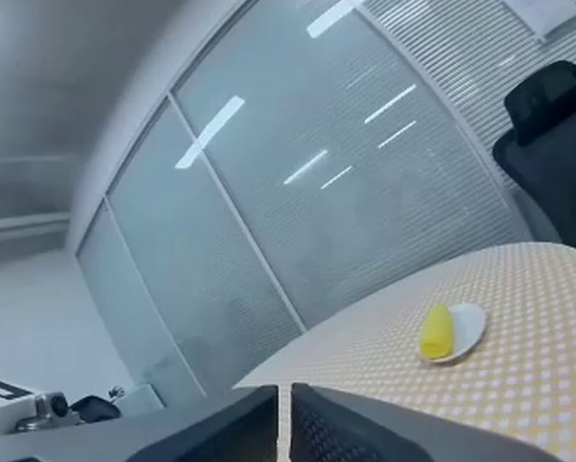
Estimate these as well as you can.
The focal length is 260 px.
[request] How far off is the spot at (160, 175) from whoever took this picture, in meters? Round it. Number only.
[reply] 1.62
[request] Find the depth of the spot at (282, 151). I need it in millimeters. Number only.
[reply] 1228
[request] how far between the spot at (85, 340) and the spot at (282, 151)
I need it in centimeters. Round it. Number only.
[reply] 266
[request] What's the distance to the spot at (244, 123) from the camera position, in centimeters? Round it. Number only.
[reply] 130
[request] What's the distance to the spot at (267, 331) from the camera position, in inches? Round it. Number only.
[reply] 54
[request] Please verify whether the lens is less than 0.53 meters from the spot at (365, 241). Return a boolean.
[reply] False
